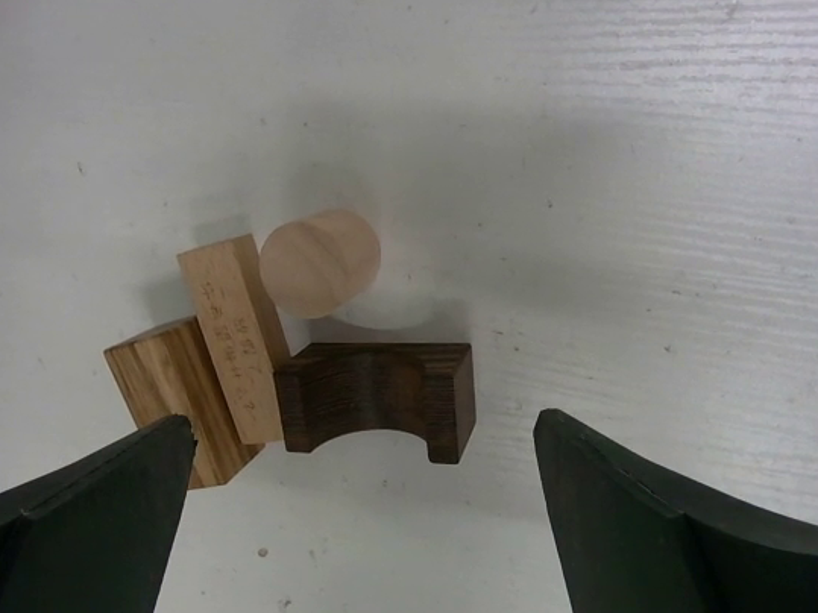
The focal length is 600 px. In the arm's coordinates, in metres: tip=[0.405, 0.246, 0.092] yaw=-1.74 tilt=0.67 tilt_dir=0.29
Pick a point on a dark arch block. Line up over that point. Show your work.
Dark arch block: at (374, 396)
Where the gripper would land: (416, 369)
Offset right in the picture ≈ -0.016 m
Offset up in the picture ≈ -0.013 m
Picture right, in the arm's axes = (cos(yaw), sin(yaw)) = (cos(-1.74), sin(-1.74)) = (-0.168, -0.986)
Picture up, in the arm's axes = (-sin(yaw), cos(yaw)) = (0.986, -0.168)
Move = offset right * picture right + offset up * picture up = -0.016 * (-0.168, -0.986) + (-0.013) * (0.986, -0.168) = (-0.010, 0.018) m
Goal = tip + move = (0.405, 0.246) + (-0.010, 0.018) = (0.395, 0.264) m
Distance to move = sqrt((-0.010)^2 + 0.018^2) = 0.021 m
Lined up before moving (within 0.02 m)? 0.021 >= 0.02, so no
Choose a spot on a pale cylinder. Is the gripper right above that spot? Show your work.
Pale cylinder: at (322, 261)
Where the gripper would land: (416, 369)
Offset right in the picture ≈ -0.023 m
Offset up in the picture ≈ 0.036 m
Picture right, in the arm's axes = (cos(yaw), sin(yaw)) = (cos(-1.74), sin(-1.74)) = (-0.168, -0.986)
Picture up, in the arm's axes = (-sin(yaw), cos(yaw)) = (0.986, -0.168)
Move = offset right * picture right + offset up * picture up = -0.023 * (-0.168, -0.986) + 0.036 * (0.986, -0.168) = (0.039, 0.017) m
Goal = tip + move = (0.405, 0.246) + (0.039, 0.017) = (0.444, 0.263) m
Distance to move = sqrt(0.039^2 + 0.017^2) = 0.043 m
Lined up (within 0.02 m)? 0.043 >= 0.02, so no
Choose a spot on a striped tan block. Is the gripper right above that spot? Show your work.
Striped tan block: at (170, 390)
Where the gripper would land: (416, 369)
Offset right in the picture ≈ -0.084 m
Offset up in the picture ≈ -0.011 m
Picture right, in the arm's axes = (cos(yaw), sin(yaw)) = (cos(-1.74), sin(-1.74)) = (-0.168, -0.986)
Picture up, in the arm's axes = (-sin(yaw), cos(yaw)) = (0.986, -0.168)
Move = offset right * picture right + offset up * picture up = -0.084 * (-0.168, -0.986) + (-0.011) * (0.986, -0.168) = (0.003, 0.085) m
Goal = tip + move = (0.405, 0.246) + (0.003, 0.085) = (0.408, 0.331) m
Distance to move = sqrt(0.003^2 + 0.085^2) = 0.085 m
Lined up (within 0.02 m)? 0.085 >= 0.02, so no
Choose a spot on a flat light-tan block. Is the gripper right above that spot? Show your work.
Flat light-tan block: at (237, 336)
Where the gripper would land: (416, 369)
Offset right in the picture ≈ -0.065 m
Offset up in the picture ≈ 0.006 m
Picture right, in the arm's axes = (cos(yaw), sin(yaw)) = (cos(-1.74), sin(-1.74)) = (-0.168, -0.986)
Picture up, in the arm's axes = (-sin(yaw), cos(yaw)) = (0.986, -0.168)
Move = offset right * picture right + offset up * picture up = -0.065 * (-0.168, -0.986) + 0.006 * (0.986, -0.168) = (0.017, 0.063) m
Goal = tip + move = (0.405, 0.246) + (0.017, 0.063) = (0.422, 0.309) m
Distance to move = sqrt(0.017^2 + 0.063^2) = 0.065 m
Lined up (within 0.02 m)? 0.065 >= 0.02, so no
